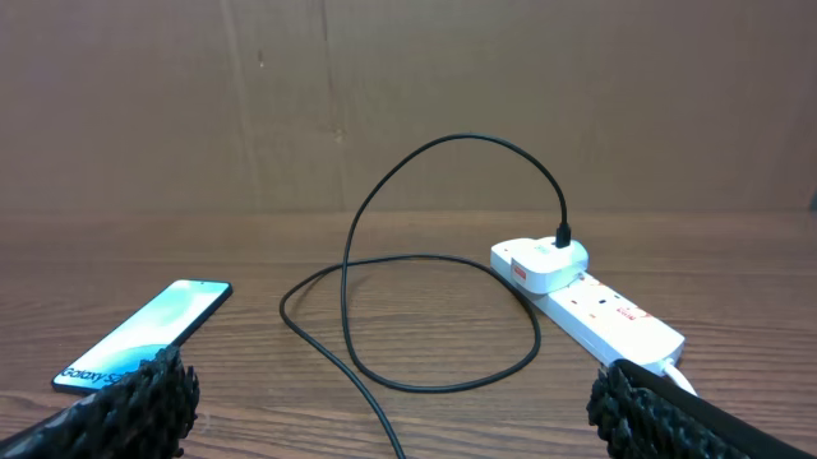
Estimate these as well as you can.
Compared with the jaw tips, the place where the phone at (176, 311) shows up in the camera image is higher.
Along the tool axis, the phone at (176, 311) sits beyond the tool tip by 27.3cm.
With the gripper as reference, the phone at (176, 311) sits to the left.
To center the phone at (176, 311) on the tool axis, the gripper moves 23.4cm left and 18.1cm down.
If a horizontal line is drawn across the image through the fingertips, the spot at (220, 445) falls below it.
